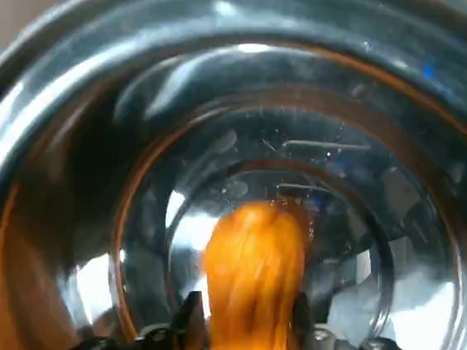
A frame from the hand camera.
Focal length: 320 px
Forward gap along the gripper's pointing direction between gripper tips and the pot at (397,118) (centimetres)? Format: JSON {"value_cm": 2.9}
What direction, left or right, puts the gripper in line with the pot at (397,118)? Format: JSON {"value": "right"}
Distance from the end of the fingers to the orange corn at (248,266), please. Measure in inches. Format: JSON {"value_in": 1.4}
